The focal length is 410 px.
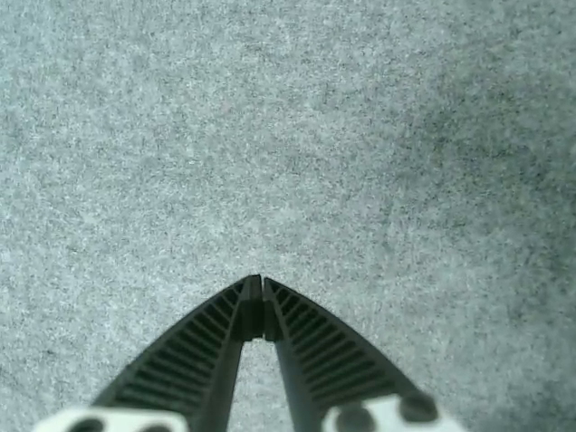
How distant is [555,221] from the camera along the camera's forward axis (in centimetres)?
24.4

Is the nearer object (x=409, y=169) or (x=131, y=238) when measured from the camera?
(x=409, y=169)

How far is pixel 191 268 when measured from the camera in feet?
0.93

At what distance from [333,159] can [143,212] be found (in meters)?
0.14

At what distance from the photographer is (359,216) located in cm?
26.2

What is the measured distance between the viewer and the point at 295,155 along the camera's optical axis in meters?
0.27

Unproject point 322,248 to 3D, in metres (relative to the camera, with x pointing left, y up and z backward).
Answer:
(-0.023, -0.021, -0.267)

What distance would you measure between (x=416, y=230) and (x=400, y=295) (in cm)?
4.3

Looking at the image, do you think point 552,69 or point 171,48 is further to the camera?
point 171,48

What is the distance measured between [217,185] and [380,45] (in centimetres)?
13.7

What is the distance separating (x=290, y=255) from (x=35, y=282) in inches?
7.60

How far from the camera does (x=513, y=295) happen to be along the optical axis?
0.821 ft

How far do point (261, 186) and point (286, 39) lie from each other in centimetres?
9.6

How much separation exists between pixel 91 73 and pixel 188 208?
0.387 ft

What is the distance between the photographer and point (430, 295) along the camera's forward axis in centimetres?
25.8

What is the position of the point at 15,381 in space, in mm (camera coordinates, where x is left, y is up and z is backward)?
(208, -127, -311)

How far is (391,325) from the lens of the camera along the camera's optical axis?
0.862 feet

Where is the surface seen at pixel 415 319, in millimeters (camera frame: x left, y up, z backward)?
(-81, -66, -260)

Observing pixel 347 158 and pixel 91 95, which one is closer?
pixel 347 158

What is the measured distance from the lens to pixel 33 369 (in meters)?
0.31

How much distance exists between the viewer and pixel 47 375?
0.31 meters
